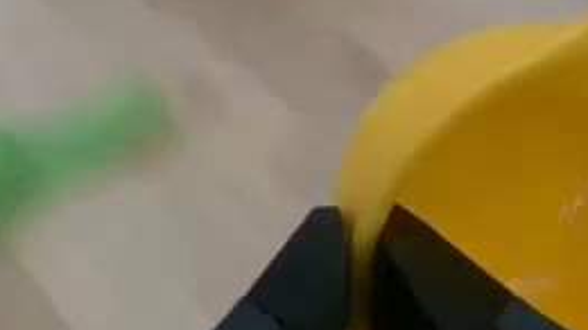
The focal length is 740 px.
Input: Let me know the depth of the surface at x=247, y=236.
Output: 0.305m
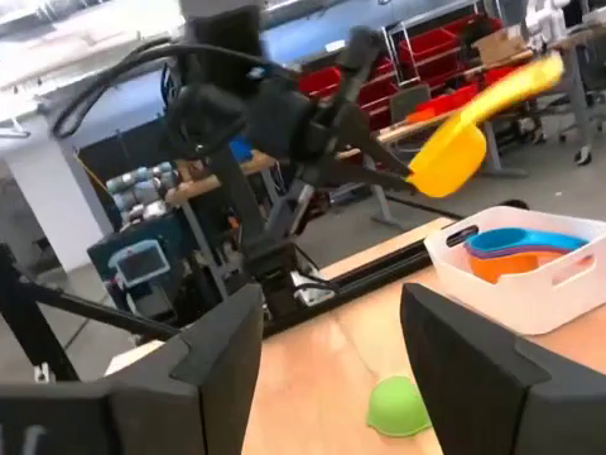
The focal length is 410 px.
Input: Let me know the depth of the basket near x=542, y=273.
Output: 0.413m
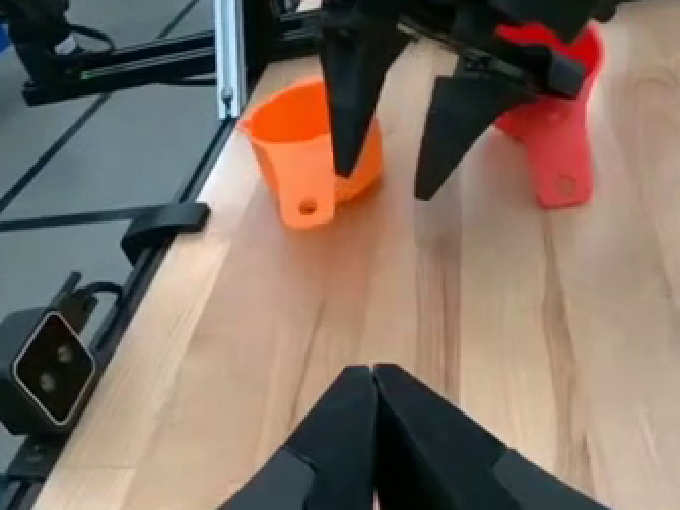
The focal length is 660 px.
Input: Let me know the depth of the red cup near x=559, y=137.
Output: 0.367m
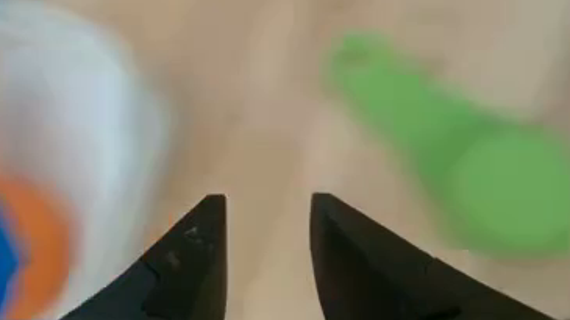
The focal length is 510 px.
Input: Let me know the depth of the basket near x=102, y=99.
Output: 0.270m
